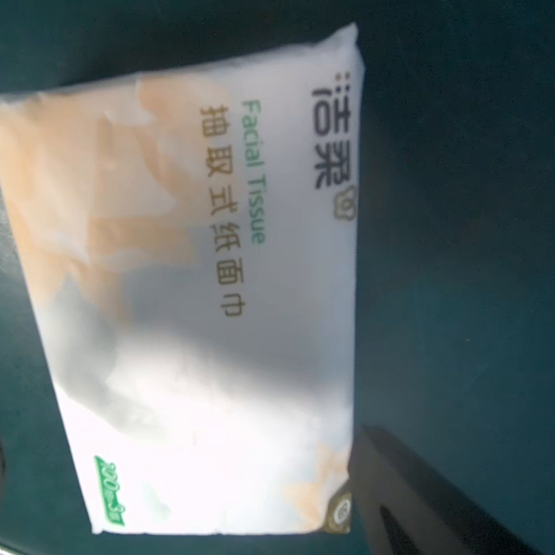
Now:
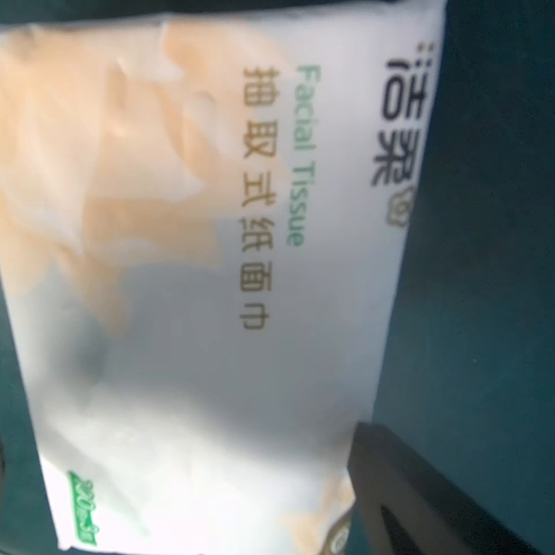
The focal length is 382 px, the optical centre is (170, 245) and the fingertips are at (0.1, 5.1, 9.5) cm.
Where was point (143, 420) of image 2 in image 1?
[152, 403]
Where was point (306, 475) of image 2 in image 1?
[300, 446]
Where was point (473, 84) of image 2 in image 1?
[423, 92]
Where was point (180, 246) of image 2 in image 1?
[170, 254]
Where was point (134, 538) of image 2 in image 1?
[155, 519]
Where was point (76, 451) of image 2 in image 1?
[99, 436]
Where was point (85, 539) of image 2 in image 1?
[114, 520]
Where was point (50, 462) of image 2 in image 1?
[78, 450]
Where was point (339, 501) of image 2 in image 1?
[335, 473]
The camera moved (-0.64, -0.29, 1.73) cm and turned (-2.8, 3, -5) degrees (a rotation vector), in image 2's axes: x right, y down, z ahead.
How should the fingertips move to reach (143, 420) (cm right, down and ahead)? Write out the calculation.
Match in image 1: (152, 403)
Lens distortion: small
Without the rotation = (152, 403) rotated by (2.8, -3, 5) degrees = (120, 379)
Shift in y = 379 - 420 = -41 px
Pixels from centre = 379 - 245 = 134 px
Depth = (focal length · move down - pixels from centre · move ahead) / shift = (382 · (-0.29) - 134 · 1.73) / (-41) = (-110.78 - 231.82) / (-41) = -342.6 / (-41) = 8.4 cm
Right of the camera ≈ -0.6 cm
Down from the camera ≈ 3.6 cm
Offset = (right, down, depth) - fingertips = (-0.6, 3.6, 8.4) - (0.1, 5.1, 9.5) = (-0.7, -1.5, -1.1) cm
Between the fingers? no
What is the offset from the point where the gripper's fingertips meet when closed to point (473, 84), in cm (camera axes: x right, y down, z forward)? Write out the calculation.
Match in image 1: (423, 92)
Lens distortion: small
Without the rotation = (423, 92) rotated by (2.8, -3, 5) degrees = (412, 97)
Shift in x = 412 - 473 = -61 px
Pixels from centre = 412 - 170 = 242 px
Depth = (focal length · move right - pixels from centre · move ahead) / shift = (382 · (-0.64) - 242 · 1.73) / (-61) = (-244.48 - 418.66) / (-61) = -663.14 / (-61) = 10.9 cm
Right of the camera ≈ 8.7 cm
Down from the camera ≈ -4.3 cm
Offset = (right, down, depth) - fingertips = (8.7, -4.3, 10.9) - (0.1, 5.1, 9.5) = (8.6, -9.4, 1.4) cm
Between the fingers? no
